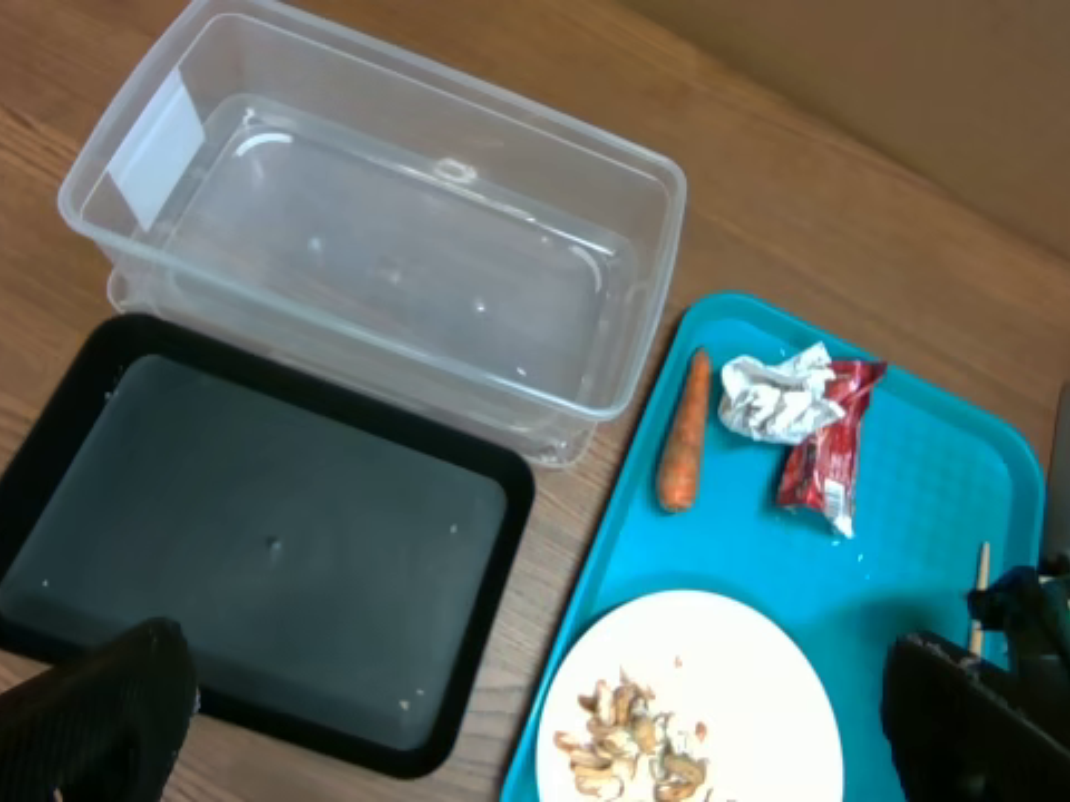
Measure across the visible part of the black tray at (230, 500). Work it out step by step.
True size ≈ 27.4 cm
Edges: (12, 461), (491, 618)
Apparent size = √((491 − 12)² + (618 − 461)²) = 504 px
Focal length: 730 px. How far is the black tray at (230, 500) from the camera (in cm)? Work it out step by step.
Distance from the camera = focal length × true size ÷ apparent size = 730 × 27.4 ÷ 504 = 39.7 cm
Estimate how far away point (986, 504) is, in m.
0.544
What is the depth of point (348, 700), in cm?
40.3
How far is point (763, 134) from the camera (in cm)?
62.2
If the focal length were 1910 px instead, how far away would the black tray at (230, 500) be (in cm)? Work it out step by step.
Distance from the camera = focal length × true size ÷ apparent size = 1910 × 27.4 ÷ 504 = 103.8 cm
